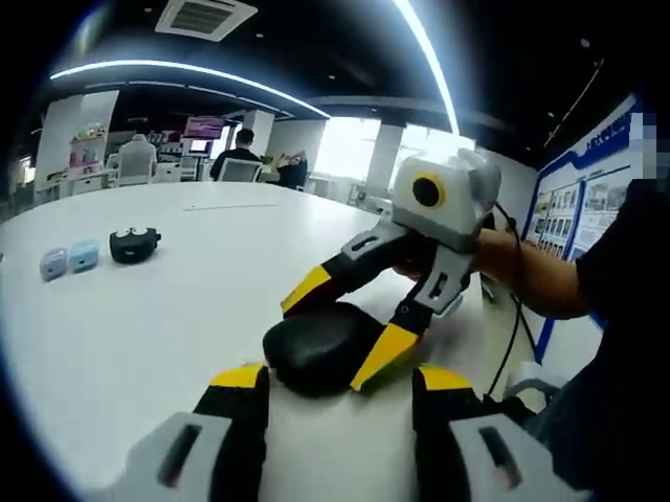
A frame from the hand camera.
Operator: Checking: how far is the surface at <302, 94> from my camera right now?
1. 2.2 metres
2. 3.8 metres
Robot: 2. 3.8 metres
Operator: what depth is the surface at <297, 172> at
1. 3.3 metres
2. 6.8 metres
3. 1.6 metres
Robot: 1. 3.3 metres
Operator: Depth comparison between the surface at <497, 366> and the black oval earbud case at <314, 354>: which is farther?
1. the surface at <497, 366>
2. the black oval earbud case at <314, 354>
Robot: 1. the surface at <497, 366>
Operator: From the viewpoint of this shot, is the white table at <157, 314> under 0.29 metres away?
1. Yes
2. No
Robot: 1. Yes
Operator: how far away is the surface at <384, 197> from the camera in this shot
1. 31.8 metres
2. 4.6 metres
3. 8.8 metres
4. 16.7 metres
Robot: 2. 4.6 metres
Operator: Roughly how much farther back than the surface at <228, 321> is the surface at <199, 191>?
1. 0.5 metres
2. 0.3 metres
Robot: 1. 0.5 metres
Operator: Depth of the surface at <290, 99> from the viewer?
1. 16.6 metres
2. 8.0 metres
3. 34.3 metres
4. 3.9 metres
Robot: 4. 3.9 metres
